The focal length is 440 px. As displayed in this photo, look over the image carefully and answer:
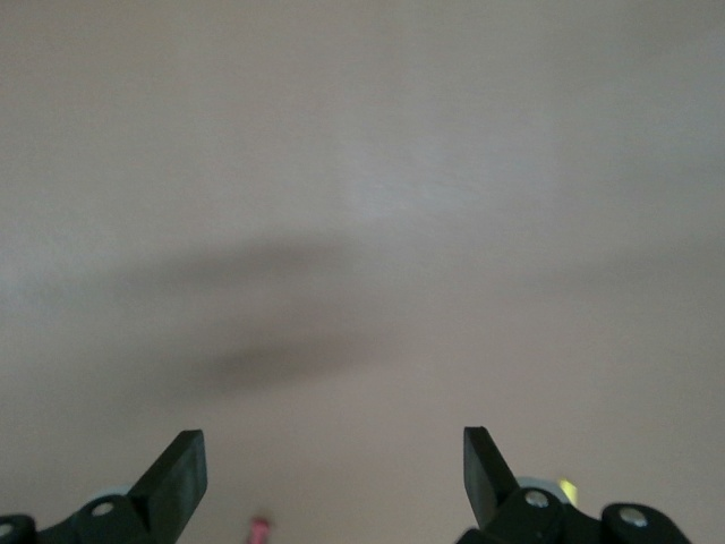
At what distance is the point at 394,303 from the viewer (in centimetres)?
39.9

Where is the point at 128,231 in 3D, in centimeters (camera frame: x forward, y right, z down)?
(37.9, -20.6, -3.7)

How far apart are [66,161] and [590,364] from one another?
506 millimetres

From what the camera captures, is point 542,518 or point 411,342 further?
point 411,342

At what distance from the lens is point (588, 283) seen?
0.406 metres

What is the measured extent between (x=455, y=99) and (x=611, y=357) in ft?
0.925

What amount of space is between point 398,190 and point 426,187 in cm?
2.5

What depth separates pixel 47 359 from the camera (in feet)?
1.273

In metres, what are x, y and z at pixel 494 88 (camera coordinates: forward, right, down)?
(0.382, 0.113, -0.162)

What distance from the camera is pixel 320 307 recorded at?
0.395 meters

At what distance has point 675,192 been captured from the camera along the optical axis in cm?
40.1

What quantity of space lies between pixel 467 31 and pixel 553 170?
0.143m

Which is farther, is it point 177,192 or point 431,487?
point 431,487

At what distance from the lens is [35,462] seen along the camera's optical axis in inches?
15.68

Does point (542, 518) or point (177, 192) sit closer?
point (542, 518)

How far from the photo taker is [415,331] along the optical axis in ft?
1.321

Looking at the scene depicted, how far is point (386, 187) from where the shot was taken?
1.269 feet

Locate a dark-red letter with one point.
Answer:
(259,529)
